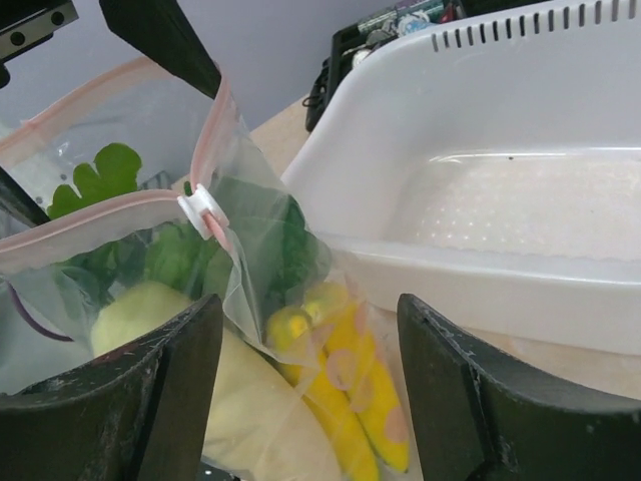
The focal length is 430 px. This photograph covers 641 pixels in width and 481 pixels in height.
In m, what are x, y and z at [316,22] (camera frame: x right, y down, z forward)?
(-0.007, -0.397, 0.788)

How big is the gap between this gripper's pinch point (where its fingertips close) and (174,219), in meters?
0.061

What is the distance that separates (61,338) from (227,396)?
1.662 ft

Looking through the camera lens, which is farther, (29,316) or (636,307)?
(29,316)

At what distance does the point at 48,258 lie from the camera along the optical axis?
0.525ft

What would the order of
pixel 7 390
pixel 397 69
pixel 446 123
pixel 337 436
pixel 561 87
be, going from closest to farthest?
1. pixel 337 436
2. pixel 561 87
3. pixel 397 69
4. pixel 446 123
5. pixel 7 390

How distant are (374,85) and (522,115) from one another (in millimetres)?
159

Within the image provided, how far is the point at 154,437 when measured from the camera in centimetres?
8.5

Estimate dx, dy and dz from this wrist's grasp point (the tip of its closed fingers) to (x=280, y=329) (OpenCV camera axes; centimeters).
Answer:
(-1.9, 2.8, 9.6)

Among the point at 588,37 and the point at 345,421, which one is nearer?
the point at 345,421

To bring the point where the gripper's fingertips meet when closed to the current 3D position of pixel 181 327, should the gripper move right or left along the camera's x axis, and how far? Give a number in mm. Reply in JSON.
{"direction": "left", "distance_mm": 32}

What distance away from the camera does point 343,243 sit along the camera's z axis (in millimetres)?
296

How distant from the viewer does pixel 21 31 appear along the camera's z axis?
0.608 ft

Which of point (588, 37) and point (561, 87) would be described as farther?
point (561, 87)

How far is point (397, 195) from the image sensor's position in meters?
0.509

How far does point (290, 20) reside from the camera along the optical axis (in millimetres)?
769

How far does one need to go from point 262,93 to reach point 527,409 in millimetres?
834

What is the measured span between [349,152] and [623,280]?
0.290m

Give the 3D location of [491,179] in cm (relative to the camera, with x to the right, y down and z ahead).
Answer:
(18.8, -6.7, 47.5)

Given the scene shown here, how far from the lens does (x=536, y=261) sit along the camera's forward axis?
23.0cm

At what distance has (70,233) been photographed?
0.504ft

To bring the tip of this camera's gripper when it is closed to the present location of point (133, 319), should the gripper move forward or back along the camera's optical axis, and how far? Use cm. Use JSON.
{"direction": "forward", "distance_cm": 7.9}

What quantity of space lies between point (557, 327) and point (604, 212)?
6.32 inches

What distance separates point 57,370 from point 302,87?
0.631 m

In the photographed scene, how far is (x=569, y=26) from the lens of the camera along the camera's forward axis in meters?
0.375

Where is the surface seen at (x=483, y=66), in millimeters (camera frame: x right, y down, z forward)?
(164, -175, 434)

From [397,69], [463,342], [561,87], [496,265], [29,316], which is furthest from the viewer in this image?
[29,316]
